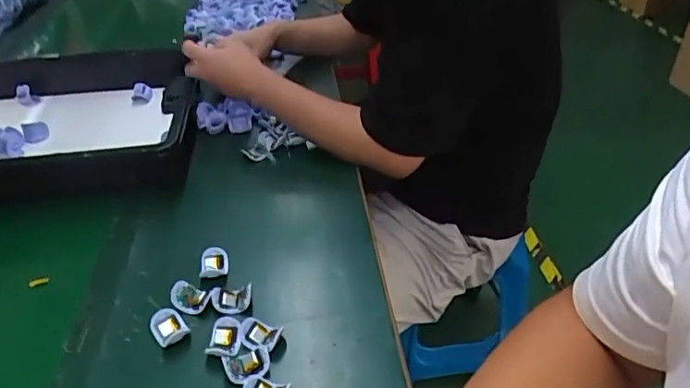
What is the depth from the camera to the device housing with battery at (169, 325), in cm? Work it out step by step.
Opposite edges: (156, 311), (178, 341)
True size across the view ≈ 3.8 cm
Apparent size = √((178 − 156)² + (341 − 311)²) = 37 px
Focal length ≈ 520 px
Depth = focal length × true size / apparent size = 520 × 3.8 / 37 = 53.4 cm
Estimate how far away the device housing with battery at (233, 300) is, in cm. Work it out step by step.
Opposite edges: (210, 299), (251, 299)
True size across the view ≈ 4.4 cm
Apparent size = 251 − 210 = 41 px
Depth = focal length × true size / apparent size = 520 × 4.4 / 41 = 55.8 cm
